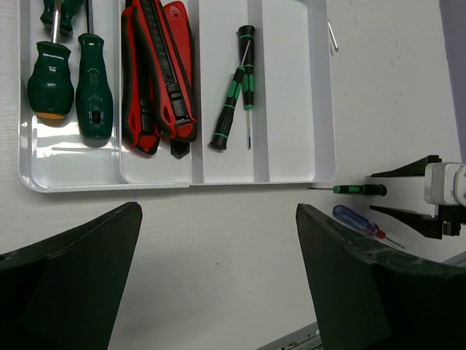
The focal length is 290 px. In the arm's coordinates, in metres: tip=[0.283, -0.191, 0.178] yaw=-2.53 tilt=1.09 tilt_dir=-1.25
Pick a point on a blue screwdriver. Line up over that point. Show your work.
Blue screwdriver: at (345, 214)
Where the gripper would land: (145, 211)
Offset right in the image ≈ 0.275 m
Offset up in the image ≈ -0.003 m
Image right, in the arm's axes = (cos(yaw), sin(yaw)) = (cos(-2.53), sin(-2.53)) = (-0.819, -0.574)
Image up, in the arm's axes = (-sin(yaw), cos(yaw)) = (0.574, -0.819)
Move = offset right · image right + offset up · image up = 0.275 · (-0.819, -0.574) + (-0.003) · (0.574, -0.819) = (-0.227, -0.155) m
Target = tip + move = (0.283, -0.191) + (-0.227, -0.155) = (0.056, -0.346) m
Distance to move = √((-0.227)² + (-0.155)²) = 0.275 m
Lined up already (within 0.02 m)? 0.275 ≥ 0.02, so no
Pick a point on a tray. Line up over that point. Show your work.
Tray: at (293, 141)
Where the gripper would land: (145, 211)
Offset right in the image ≈ 0.189 m
Offset up in the image ≈ 0.093 m
Image right, in the arm's axes = (cos(yaw), sin(yaw)) = (cos(-2.53), sin(-2.53)) = (-0.819, -0.574)
Image up, in the arm's axes = (-sin(yaw), cos(yaw)) = (0.574, -0.819)
Move = offset right · image right + offset up · image up = 0.189 · (-0.819, -0.574) + 0.093 · (0.574, -0.819) = (-0.101, -0.185) m
Target = tip + move = (0.283, -0.191) + (-0.101, -0.185) = (0.182, -0.376) m
Distance to move = √((-0.101)² + (-0.185)²) = 0.211 m
Lined up already (within 0.02 m)? 0.211 ≥ 0.02, so no
